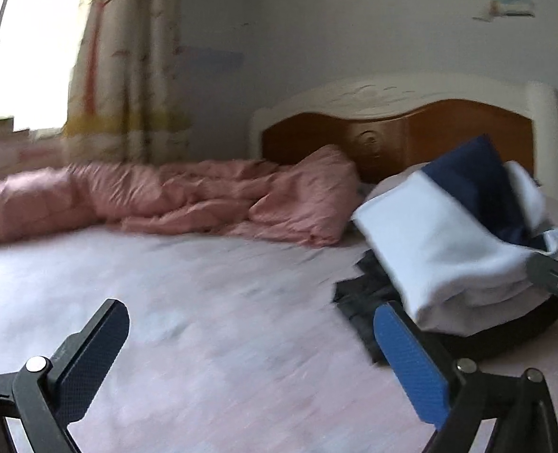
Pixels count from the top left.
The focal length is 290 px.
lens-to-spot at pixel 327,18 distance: 1.11m.
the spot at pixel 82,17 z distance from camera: 0.79m.
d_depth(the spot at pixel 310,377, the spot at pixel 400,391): 0.03m.
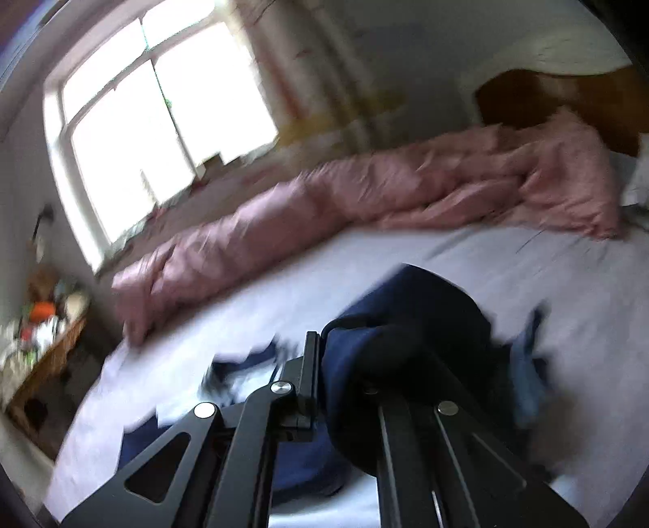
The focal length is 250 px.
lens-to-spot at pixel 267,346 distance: 0.40m.
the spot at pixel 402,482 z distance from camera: 0.04m.
